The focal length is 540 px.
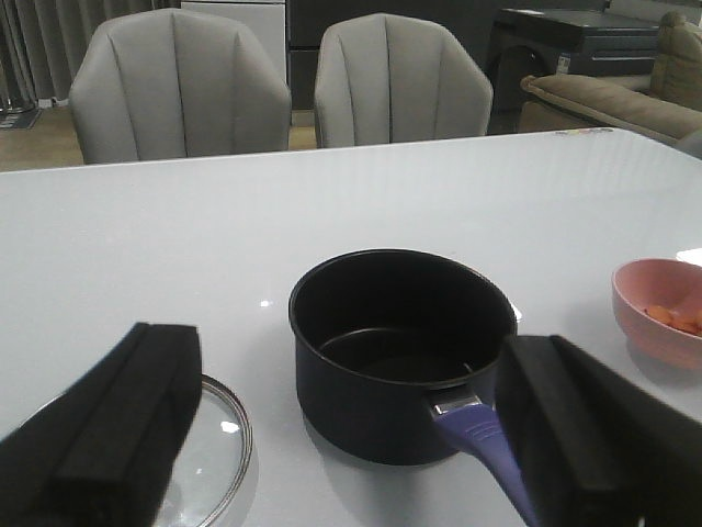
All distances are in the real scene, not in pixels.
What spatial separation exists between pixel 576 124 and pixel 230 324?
1.341m

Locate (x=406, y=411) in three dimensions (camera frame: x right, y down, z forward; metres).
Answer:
(0.035, 0.110, 0.345)

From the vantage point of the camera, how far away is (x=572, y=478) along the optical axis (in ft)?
0.250

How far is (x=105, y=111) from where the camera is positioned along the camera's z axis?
1092 mm

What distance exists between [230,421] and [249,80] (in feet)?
3.056

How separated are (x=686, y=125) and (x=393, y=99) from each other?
2.338 feet

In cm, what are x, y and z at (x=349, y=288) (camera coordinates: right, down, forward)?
(-0.2, 4.3, 47.2)

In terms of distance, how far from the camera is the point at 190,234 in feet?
2.132

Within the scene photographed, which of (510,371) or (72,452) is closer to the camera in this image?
(72,452)

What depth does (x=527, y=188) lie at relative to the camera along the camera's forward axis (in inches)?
32.18

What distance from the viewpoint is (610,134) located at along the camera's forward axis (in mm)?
1065

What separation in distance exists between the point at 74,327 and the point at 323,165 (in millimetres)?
466

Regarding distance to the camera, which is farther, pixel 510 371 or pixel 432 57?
pixel 432 57

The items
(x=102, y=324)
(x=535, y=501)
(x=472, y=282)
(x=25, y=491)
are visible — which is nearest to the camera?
(x=25, y=491)

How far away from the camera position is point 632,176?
2.890 feet

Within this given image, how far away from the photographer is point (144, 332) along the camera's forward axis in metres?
0.100

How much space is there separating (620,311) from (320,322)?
253 millimetres

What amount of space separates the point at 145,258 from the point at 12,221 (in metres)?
0.195

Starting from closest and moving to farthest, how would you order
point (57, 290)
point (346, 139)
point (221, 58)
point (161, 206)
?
point (57, 290) → point (161, 206) → point (221, 58) → point (346, 139)

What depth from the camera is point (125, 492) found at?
0.237 feet

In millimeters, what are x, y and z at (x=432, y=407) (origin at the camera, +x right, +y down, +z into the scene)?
(50, 105, 336)

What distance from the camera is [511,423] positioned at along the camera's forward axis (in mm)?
99

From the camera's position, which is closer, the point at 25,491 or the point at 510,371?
the point at 25,491
